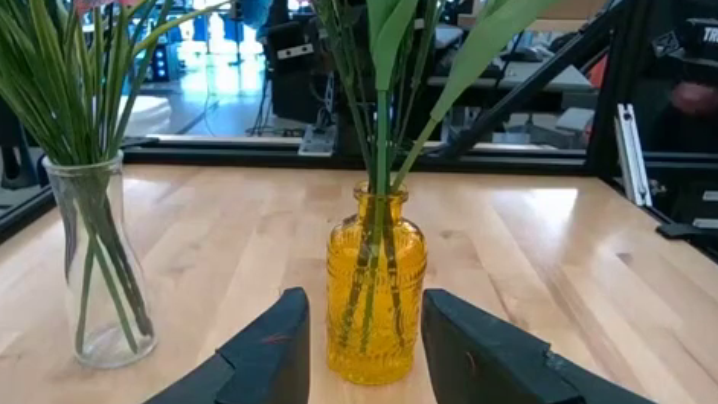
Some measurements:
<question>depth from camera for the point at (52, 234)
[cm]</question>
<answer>50.3 cm</answer>
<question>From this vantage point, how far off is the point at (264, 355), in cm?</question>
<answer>7.0 cm</answer>
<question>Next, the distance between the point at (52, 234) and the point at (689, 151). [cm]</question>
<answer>90.6 cm</answer>
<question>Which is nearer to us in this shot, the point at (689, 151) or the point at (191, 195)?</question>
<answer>The point at (191, 195)</answer>
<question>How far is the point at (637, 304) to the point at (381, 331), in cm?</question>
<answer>25.3 cm</answer>
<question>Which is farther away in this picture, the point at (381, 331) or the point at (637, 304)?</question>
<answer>The point at (637, 304)</answer>
